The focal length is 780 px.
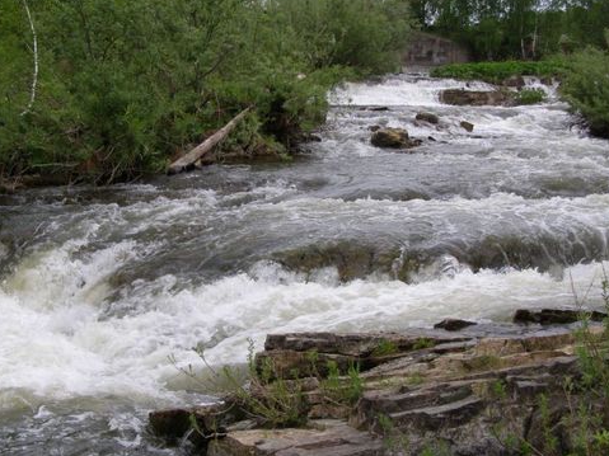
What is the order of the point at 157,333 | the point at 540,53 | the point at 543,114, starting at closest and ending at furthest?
the point at 157,333
the point at 543,114
the point at 540,53

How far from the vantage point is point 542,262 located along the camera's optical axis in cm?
1006

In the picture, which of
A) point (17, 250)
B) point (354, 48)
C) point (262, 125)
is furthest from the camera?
point (354, 48)

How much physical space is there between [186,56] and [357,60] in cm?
2144

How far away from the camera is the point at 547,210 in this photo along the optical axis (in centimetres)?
1180

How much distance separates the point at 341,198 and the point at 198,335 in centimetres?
566

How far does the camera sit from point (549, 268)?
9.95 metres

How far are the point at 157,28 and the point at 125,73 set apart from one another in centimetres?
143

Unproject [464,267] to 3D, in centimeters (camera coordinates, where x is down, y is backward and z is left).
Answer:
(48, -970, -198)

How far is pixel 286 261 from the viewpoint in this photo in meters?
9.78

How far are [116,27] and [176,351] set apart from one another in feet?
32.2

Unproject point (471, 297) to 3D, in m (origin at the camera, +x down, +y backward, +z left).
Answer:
(0.78, -8.82, -1.86)

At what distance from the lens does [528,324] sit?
7.11 meters

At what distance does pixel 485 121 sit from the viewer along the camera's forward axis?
26888 mm

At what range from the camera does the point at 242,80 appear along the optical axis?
1844 cm

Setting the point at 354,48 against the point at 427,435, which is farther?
the point at 354,48

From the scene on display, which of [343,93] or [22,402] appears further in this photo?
[343,93]

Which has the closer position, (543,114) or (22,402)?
(22,402)

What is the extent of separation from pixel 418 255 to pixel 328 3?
26.8 metres

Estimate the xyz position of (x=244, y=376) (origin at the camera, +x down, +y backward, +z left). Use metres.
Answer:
(1.35, -7.08, 0.54)

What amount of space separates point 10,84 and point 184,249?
7.27 meters

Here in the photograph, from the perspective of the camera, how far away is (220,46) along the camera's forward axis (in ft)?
56.7

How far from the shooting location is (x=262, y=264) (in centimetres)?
973
